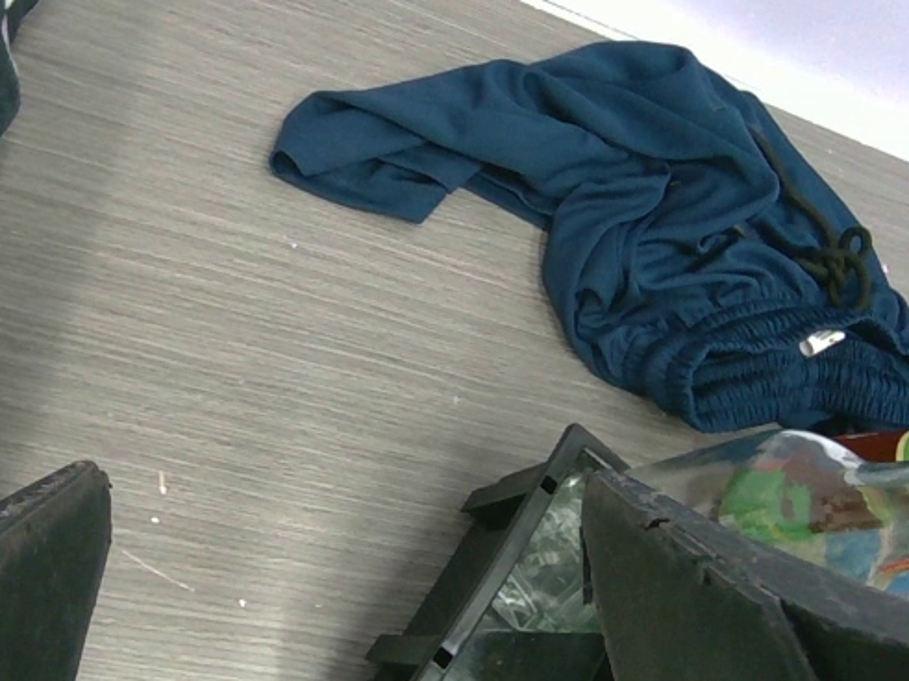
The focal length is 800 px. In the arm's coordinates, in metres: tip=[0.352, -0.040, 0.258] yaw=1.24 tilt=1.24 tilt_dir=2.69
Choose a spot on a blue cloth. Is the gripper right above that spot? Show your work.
Blue cloth: pixel (604, 139)
Where the gripper would land: (179, 596)
Gap right in the picture: about 0.223 m
Gap up in the picture: about 0.267 m
Picture right, in the arm's axes = (cos(yaw), sin(yaw)) = (cos(1.24), sin(1.24)) = (0.325, 0.946)
Picture up, in the arm's axes = (-sin(yaw), cos(yaw)) = (-0.946, 0.325)
Move = gap right * picture right + gap up * picture up = 0.223 * (0.325, 0.946) + 0.267 * (-0.946, 0.325) = (-0.180, 0.298) m
New position = tip + move = (0.352, -0.040) + (-0.180, 0.298) = (0.172, 0.258) m
Distance to move = sqrt((-0.180)^2 + 0.298^2) = 0.348 m
Lined up (within 0.02 m)? 0.348 >= 0.02, so no
